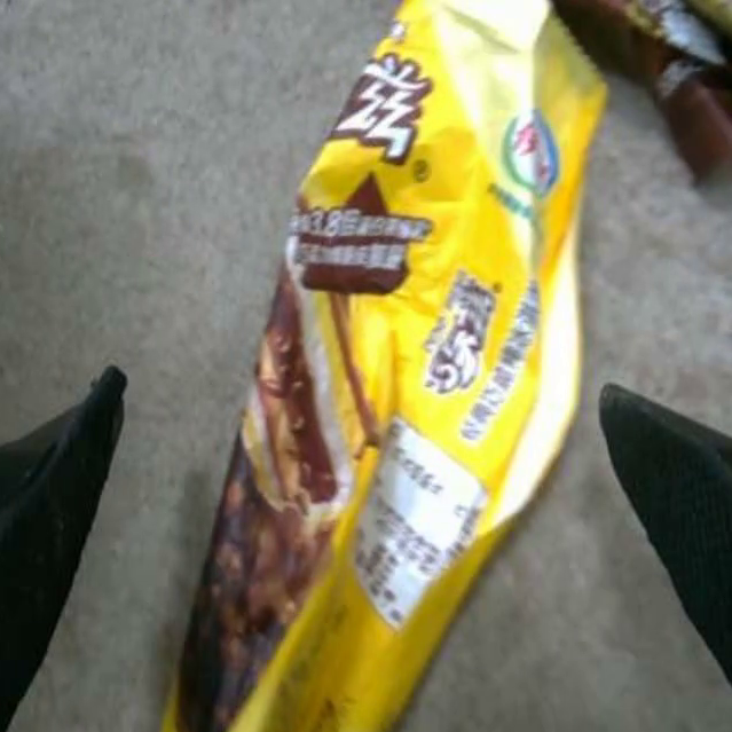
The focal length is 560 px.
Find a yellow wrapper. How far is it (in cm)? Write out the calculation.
Location: (411, 402)
Edges: (259, 358), (563, 435)
Apparent span = sqrt((563 - 259)**2 + (435 - 358)**2) = 314 px
Real span ~ 7.4 cm
Depth = focal length * real span / apparent span = 560 * 7.4 / 314 = 13.2 cm
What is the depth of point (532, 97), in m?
0.13
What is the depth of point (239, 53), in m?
0.20
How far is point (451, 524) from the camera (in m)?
0.12
